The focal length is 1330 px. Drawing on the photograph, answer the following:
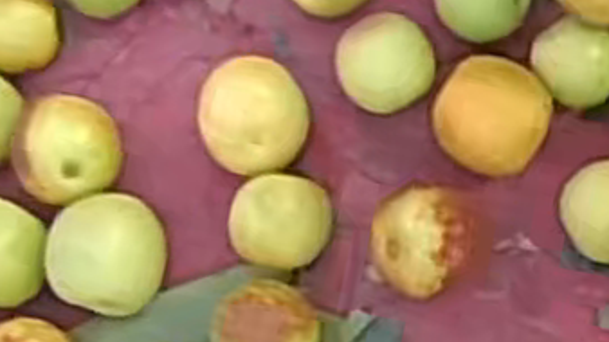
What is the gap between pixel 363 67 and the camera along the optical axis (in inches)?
16.33

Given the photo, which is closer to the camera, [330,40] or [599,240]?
[599,240]

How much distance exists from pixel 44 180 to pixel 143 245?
3.7cm

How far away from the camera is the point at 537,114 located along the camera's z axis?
40.9 centimetres

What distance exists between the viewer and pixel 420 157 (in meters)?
0.441

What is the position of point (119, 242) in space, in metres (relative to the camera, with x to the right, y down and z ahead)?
(-0.057, 0.022, 0.419)

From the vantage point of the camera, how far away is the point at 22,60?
0.449 meters

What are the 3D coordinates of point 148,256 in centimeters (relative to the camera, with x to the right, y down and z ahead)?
(-4.9, 2.7, 42.3)

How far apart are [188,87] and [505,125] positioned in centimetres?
11.2

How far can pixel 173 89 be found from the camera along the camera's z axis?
1.496ft

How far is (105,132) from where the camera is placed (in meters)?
0.435

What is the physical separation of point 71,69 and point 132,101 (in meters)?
0.023

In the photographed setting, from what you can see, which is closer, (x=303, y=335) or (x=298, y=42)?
(x=303, y=335)

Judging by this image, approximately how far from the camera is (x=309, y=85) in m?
0.449

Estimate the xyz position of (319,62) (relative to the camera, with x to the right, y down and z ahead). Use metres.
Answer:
(0.005, -0.037, 0.450)

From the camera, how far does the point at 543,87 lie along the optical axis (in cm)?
41.6

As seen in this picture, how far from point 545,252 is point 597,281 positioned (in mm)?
19

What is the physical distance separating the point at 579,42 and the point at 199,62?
0.422ft

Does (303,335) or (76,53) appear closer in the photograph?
(303,335)

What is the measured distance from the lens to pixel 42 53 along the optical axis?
17.69 inches

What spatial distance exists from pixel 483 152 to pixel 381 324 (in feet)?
0.211
